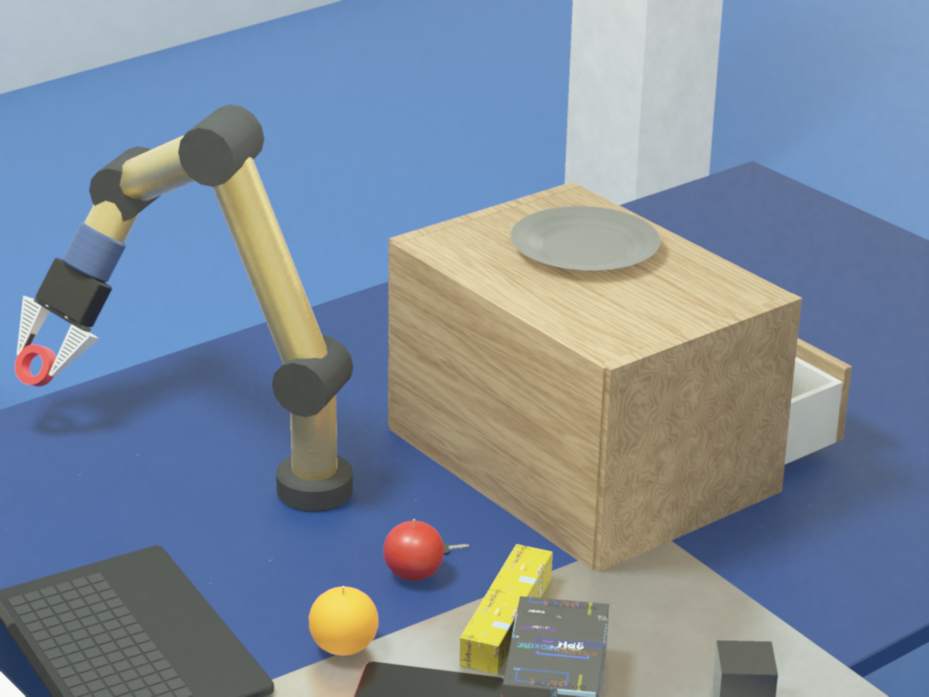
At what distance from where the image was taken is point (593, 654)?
2306 mm

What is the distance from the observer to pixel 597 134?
4.861 m

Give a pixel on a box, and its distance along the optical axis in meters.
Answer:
[557,649], 2.313 meters

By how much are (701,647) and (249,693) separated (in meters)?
0.507

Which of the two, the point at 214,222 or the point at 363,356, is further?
the point at 214,222

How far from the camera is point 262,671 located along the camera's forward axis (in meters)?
2.352

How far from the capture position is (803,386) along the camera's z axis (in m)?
2.804

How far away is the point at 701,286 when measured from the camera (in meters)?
2.614

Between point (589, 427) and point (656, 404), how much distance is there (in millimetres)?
83

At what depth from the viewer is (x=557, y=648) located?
7.594 feet

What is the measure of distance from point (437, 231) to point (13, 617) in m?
0.717

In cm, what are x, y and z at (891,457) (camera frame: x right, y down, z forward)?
(55.0, 14.0, 280.0)

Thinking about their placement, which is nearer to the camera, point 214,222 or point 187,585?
point 187,585

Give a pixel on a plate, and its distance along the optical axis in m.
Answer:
(585,238), 2.719 m

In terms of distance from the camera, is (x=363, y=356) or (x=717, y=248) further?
(x=717, y=248)

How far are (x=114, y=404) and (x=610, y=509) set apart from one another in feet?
2.419

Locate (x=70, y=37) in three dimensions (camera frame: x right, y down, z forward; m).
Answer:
(-1.032, -0.814, 5.696)

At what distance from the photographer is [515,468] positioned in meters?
2.626

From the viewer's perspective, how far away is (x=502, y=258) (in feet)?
8.771
